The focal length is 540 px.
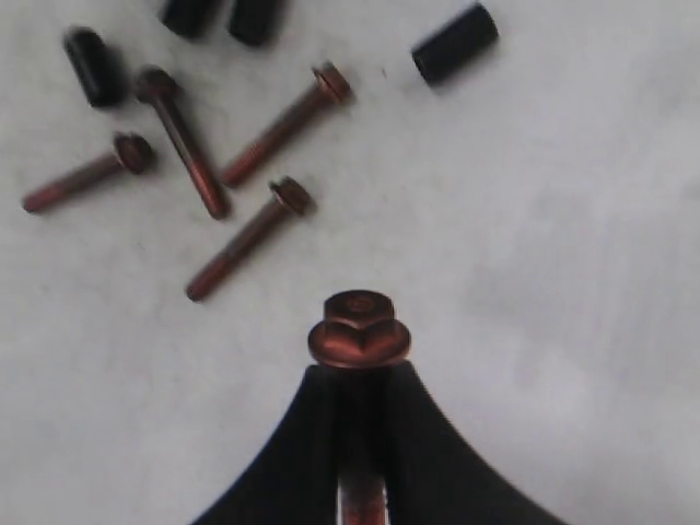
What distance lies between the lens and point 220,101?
0.240 m

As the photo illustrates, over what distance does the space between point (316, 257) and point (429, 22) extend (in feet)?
0.368

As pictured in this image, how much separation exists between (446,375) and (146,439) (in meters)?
0.137

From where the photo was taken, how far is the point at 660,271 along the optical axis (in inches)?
8.57

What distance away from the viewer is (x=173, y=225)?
0.794 ft

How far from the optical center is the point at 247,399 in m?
0.237

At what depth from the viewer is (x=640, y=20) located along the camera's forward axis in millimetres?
221

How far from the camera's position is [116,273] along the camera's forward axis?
0.245m

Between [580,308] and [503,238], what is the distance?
0.136ft

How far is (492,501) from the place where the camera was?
2.69 inches

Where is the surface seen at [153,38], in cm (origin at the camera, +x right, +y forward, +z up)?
(-8.9, 24.4, 9.0)

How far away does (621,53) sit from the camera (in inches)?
8.74

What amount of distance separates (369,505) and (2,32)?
0.871ft

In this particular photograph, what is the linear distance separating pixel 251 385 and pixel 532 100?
172 millimetres

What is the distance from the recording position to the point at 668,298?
0.712 feet

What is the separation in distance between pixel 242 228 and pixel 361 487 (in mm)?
153

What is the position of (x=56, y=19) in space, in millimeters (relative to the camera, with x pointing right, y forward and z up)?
(-136, 249, 101)

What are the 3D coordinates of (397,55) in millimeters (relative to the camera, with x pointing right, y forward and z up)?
(20, 232, 79)
